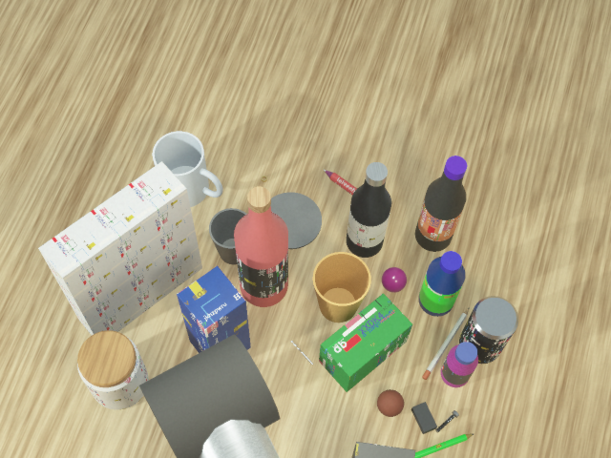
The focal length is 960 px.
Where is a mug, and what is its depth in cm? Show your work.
Location: (184, 159)
Edge pixels: (168, 134), (201, 201)
Apparent size = √((201 − 168)² + (201 − 134)²) = 75 px
True size ≈ 12.4 cm
Distance = focal length × true size / apparent size = 960 × 12.4 / 75 = 158.7 cm
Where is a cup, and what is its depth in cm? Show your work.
Location: (341, 285)
Edge pixels: (321, 313), (355, 256)
Apparent size = √((355 − 321)² + (313 − 256)²) = 66 px
True size ≈ 10.5 cm
Distance = focal length × true size / apparent size = 960 × 10.5 / 66 = 152.7 cm
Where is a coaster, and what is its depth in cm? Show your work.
Location: (298, 218)
Edge pixels: (287, 193), (310, 242)
Apparent size = √((310 − 287)² + (242 − 193)²) = 54 px
True size ≈ 9.3 cm
Distance = focal length × true size / apparent size = 960 × 9.3 / 54 = 165.3 cm
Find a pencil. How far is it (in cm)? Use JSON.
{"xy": [445, 344], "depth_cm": 146.4}
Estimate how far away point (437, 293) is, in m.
1.411
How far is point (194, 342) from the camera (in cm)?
142.6
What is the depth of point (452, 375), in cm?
139.9
